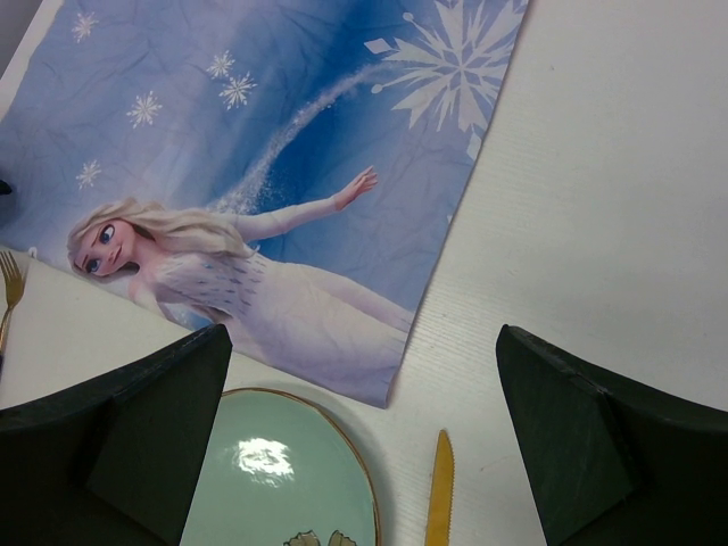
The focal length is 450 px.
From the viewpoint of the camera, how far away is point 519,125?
364 millimetres

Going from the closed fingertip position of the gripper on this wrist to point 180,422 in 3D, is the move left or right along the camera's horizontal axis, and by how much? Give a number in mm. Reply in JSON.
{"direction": "left", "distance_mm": 45}

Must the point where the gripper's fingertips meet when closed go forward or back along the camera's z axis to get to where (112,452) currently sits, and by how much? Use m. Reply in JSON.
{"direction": "back", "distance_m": 0.066}

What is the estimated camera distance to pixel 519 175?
0.353 meters

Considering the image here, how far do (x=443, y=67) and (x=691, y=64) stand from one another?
18.9cm

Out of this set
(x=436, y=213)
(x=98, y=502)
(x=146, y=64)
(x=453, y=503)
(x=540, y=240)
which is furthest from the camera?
(x=146, y=64)

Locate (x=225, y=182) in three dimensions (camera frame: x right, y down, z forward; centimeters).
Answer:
(-12.8, -8.5, 42.8)

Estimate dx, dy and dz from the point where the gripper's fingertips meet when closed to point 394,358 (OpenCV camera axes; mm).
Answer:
(26, 46, 194)

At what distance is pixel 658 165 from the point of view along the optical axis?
32.6 centimetres

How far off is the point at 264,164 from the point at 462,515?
33.3 cm

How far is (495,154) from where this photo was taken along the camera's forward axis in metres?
0.363

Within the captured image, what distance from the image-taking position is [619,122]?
0.342 metres

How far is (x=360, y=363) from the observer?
13.74 inches

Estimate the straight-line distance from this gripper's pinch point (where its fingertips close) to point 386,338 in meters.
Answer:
0.202

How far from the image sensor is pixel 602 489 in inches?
3.25

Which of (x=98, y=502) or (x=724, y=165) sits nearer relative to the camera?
(x=98, y=502)

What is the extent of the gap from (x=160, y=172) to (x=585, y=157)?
0.391 meters

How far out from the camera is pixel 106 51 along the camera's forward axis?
52.6cm

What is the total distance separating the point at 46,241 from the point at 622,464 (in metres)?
0.553

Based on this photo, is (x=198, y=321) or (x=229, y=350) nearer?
(x=229, y=350)

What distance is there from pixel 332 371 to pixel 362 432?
5.1 centimetres

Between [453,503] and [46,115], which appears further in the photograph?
[46,115]

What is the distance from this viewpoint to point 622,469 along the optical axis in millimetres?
76

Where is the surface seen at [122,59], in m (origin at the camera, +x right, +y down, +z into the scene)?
(-0.275, -0.245, 0.513)

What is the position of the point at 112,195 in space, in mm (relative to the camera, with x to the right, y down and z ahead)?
(-259, -80, 465)

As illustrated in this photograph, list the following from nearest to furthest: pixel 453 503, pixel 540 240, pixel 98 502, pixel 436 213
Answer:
1. pixel 98 502
2. pixel 453 503
3. pixel 540 240
4. pixel 436 213

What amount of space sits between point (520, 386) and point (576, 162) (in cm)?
27.5
